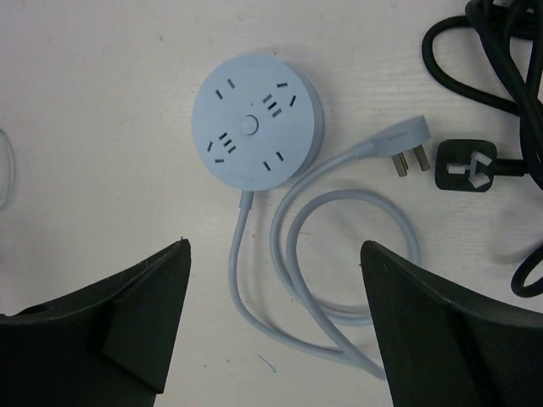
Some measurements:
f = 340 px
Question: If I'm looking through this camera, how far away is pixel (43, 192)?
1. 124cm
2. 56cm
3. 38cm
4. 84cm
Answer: 3

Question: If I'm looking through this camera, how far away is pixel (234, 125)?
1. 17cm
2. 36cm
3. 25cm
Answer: 3

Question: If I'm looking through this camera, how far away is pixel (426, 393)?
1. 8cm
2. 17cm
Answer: 1

